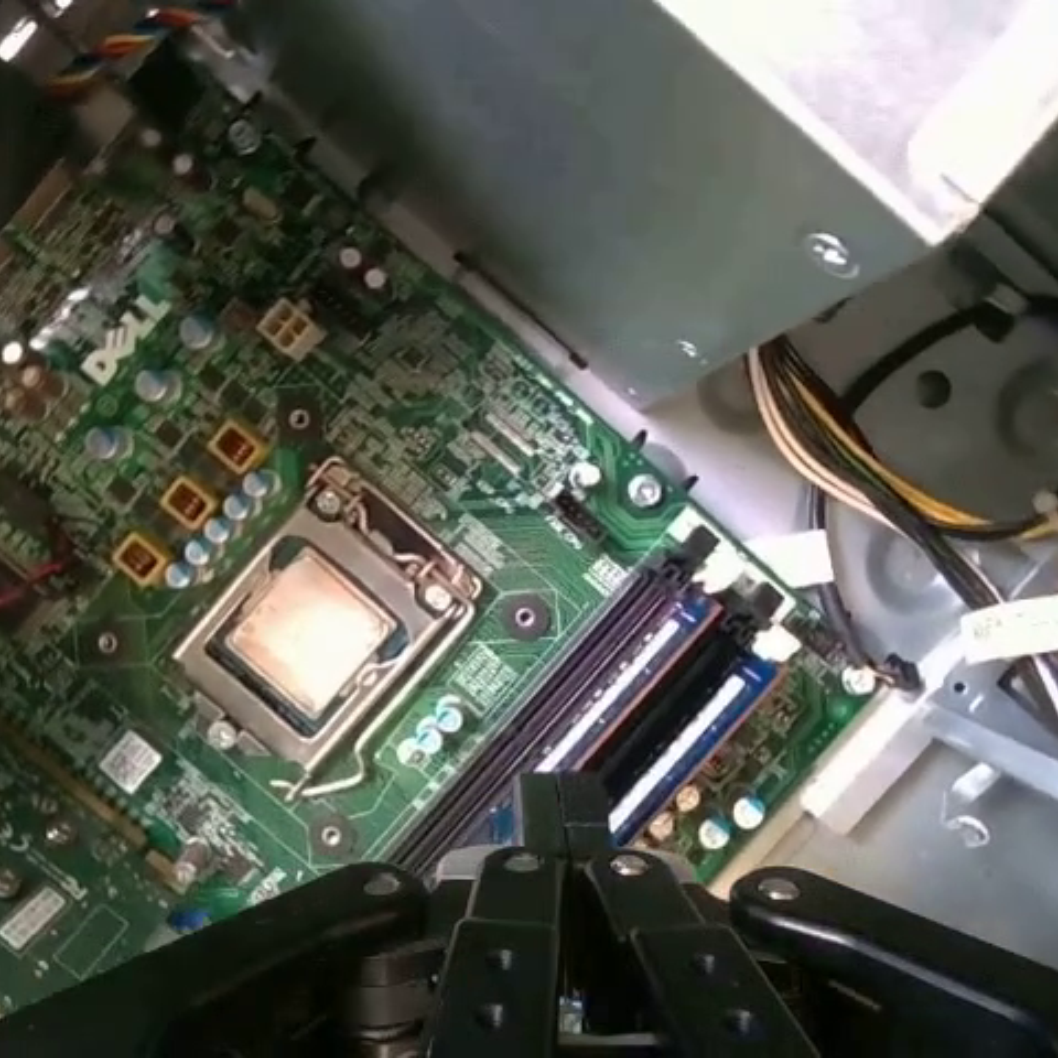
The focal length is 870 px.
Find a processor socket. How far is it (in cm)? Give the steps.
Pixel: (320, 638)
Edges: (247, 730), (413, 522)
Apparent span = √((413 − 247)² + (730 − 522)²) = 266 px
Actual span ≈ 6.6 cm
Depth = focal length × actual span / apparent span = 870 × 6.6 / 266 = 21.6 cm
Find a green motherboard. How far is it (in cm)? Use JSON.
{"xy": [256, 538], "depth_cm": 21.5}
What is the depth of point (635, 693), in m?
0.200
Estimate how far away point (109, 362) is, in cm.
21.7
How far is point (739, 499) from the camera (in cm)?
22.7
